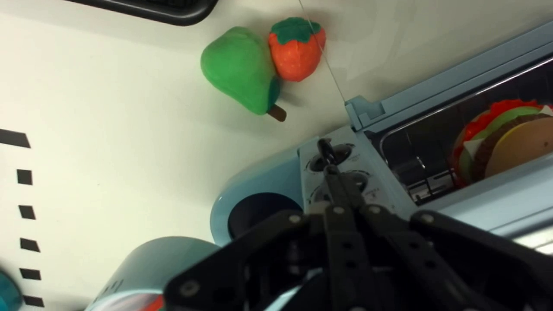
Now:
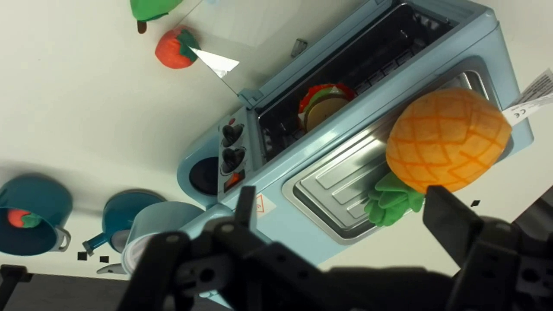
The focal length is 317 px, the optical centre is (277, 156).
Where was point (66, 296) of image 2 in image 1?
out of view
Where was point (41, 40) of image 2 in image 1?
[102, 163]
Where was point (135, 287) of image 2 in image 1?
on the gripper
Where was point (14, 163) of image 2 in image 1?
[71, 295]
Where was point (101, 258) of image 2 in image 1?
out of view
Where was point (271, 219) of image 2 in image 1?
out of view
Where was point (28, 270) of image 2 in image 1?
out of view
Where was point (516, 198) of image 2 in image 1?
out of view
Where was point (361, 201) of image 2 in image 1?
out of view
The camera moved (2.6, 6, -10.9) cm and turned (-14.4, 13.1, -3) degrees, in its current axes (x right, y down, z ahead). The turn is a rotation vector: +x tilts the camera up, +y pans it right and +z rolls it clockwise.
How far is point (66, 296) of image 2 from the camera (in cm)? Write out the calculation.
In image 1: out of view, so can't triangulate
Depth: about 115.0 cm
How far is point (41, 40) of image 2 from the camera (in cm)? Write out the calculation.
In image 1: (102, 163)
Lens distortion: small
Without the rotation = (102, 163) rotated by (14.4, -13.1, 3) degrees = (-15, 62)
Shift in x = -15 - 41 = -56 px
Pixels from centre = -15 - 277 = -292 px
Depth = (focal length * move right - pixels from centre * move ahead) / shift = (317 * 2.6 - (-292) * (-10.9)) / (-56) = (824.2 - 3182.8) / (-56) = -2358.6 / (-56) = 42.1 cm
